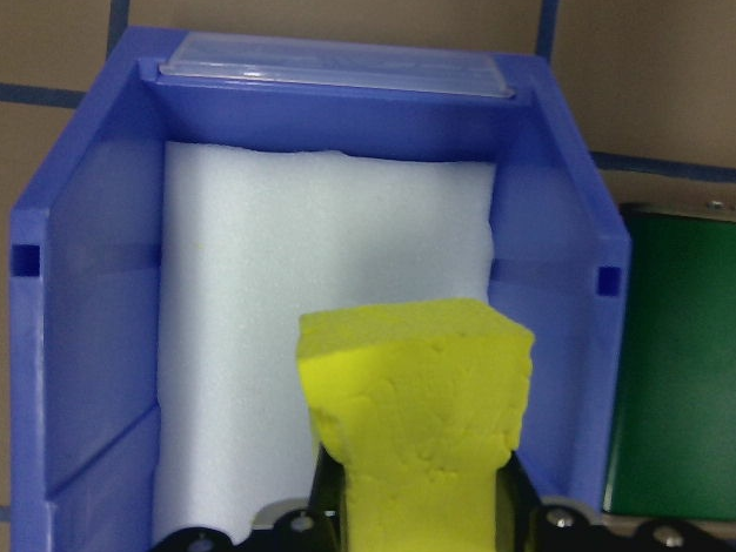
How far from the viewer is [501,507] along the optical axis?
0.136 metres

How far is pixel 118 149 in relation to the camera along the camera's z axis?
0.736 ft

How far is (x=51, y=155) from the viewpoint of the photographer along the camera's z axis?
0.194 m

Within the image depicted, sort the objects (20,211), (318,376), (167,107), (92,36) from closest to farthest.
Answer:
1. (318,376)
2. (20,211)
3. (167,107)
4. (92,36)

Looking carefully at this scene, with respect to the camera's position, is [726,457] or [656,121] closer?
[726,457]

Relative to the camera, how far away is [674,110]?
311 millimetres

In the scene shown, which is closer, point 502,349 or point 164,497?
point 502,349

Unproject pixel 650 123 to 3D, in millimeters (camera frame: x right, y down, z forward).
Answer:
(162, -88, 311)

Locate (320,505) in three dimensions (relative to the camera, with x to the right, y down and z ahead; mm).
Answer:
(-10, 50, 119)

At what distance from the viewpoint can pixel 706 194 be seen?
0.317 m

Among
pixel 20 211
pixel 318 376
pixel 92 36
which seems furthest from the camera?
pixel 92 36

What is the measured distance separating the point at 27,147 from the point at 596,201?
28.8 centimetres

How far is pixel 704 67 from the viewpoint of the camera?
0.310 m

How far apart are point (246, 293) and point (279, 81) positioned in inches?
4.16

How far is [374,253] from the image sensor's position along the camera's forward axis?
285 millimetres

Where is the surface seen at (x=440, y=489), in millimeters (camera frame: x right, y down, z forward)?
(18, 55, 139)

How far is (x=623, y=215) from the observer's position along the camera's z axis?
0.269 meters

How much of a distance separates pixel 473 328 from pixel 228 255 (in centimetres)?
17.3

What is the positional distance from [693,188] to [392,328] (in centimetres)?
26.0

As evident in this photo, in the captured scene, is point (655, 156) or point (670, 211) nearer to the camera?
point (670, 211)

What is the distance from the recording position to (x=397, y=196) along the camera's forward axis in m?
0.285

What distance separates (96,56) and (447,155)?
0.195 meters

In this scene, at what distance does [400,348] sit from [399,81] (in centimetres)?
15.5
